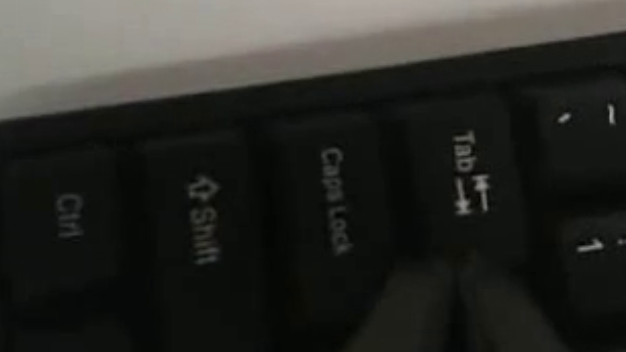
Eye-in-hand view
Q: What distance separates the keyboard from the camera? A rough figure will do.
A: About 142 mm.
Q: Wider than 30 mm? I mean the key at pixel (x=60, y=197).
A: Nope.
Q: How far are the keyboard at pixel (x=142, y=277) and the key at pixel (x=60, y=197) from each other? A rough figure will do.
A: About 17 mm.
